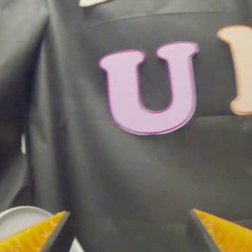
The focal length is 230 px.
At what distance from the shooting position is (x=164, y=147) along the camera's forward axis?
0.582 m

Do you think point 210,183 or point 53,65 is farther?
point 53,65

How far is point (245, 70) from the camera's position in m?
0.555

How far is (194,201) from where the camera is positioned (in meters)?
0.543

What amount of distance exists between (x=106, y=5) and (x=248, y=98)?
1.871 ft

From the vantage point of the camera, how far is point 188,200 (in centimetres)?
54.6

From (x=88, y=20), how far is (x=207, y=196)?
2.339 feet

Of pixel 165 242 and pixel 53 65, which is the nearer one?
pixel 165 242

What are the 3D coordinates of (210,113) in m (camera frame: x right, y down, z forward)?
(0.217, -0.035, 0.568)

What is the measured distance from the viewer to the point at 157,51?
0.621 metres

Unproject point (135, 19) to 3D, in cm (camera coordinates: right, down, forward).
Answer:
(2.6, -37.9, 65.0)

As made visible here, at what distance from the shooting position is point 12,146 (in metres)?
0.609

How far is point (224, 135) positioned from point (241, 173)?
12.3 centimetres

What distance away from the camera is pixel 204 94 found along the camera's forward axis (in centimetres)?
57.7

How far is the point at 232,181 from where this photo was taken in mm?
532

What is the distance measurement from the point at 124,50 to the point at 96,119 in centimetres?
24.6

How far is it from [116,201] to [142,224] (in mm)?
100

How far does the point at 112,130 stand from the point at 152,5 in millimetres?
469

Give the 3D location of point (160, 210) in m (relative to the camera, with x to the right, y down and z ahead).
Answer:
(0.087, 0.248, 0.555)

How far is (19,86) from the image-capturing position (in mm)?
644
